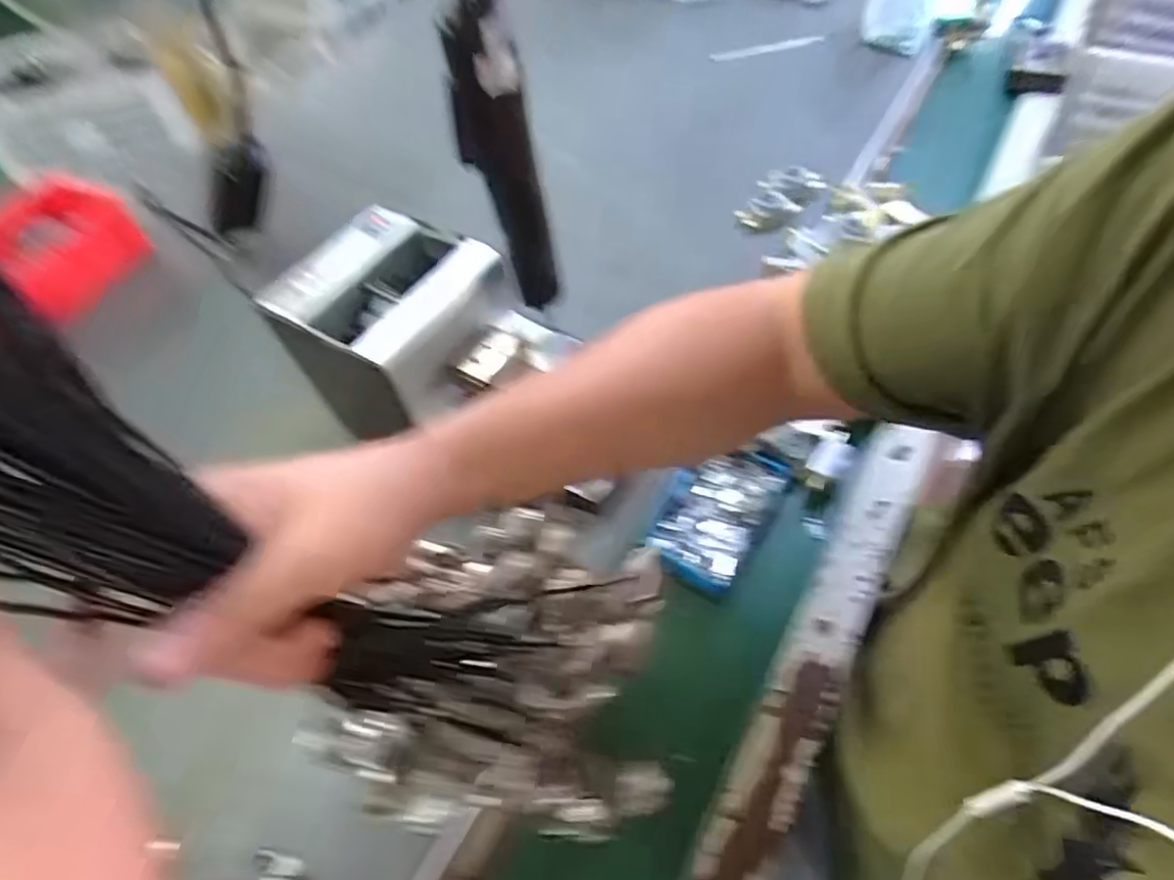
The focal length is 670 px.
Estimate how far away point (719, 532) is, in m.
0.498
